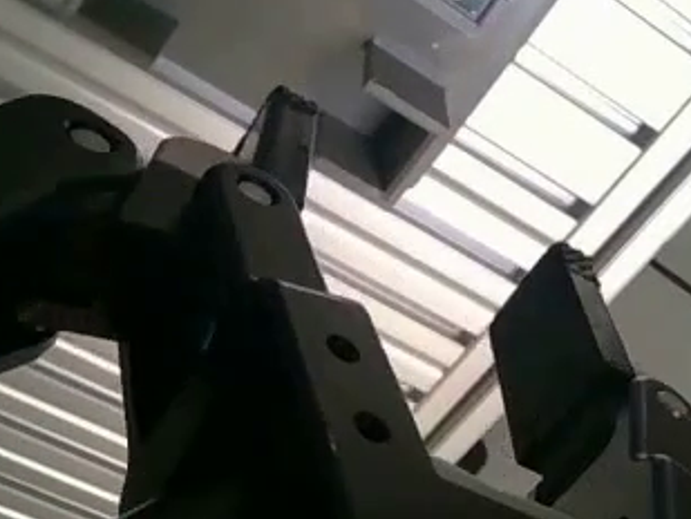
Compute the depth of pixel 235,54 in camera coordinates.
About 32.1 cm
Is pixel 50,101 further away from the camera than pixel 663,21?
Nope
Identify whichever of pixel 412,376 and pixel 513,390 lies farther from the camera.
Pixel 412,376
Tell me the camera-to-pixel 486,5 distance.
About 29.9 cm
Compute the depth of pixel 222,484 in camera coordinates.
About 8.0 cm
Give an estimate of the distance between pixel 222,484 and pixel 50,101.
About 5.5 cm
